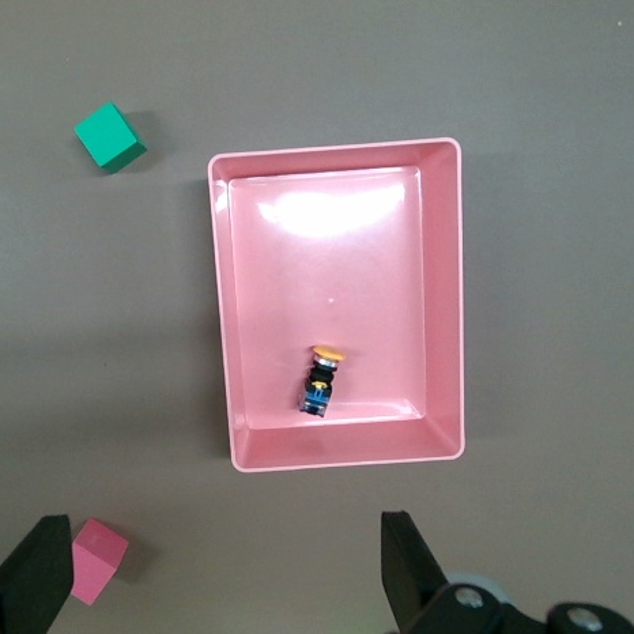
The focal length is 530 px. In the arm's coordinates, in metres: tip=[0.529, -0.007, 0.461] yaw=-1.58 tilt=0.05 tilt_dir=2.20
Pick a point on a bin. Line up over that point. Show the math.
Bin: pixel (229, 342)
Spot straight below the gripper: (265, 321)
Gap right in the picture: about -0.037 m
Gap up in the picture: about -0.012 m
Picture right, in the arm's axes = (cos(yaw), sin(yaw)) = (cos(-1.58), sin(-1.58)) = (-0.009, -1.000)
Picture up, in the arm's axes = (-sin(yaw), cos(yaw)) = (1.000, -0.009)
Move = gap right * picture right + gap up * picture up = -0.037 * (-0.009, -1.000) + (-0.012) * (1.000, -0.009) = (-0.012, 0.037) m
Goal = tip + move = (0.529, -0.007) + (-0.012, 0.037) = (0.517, 0.030) m
Length of the move = sqrt((-0.012)^2 + 0.037^2) = 0.039 m
Lined up to begin with (within 0.02 m)? 0.039 >= 0.02, so no
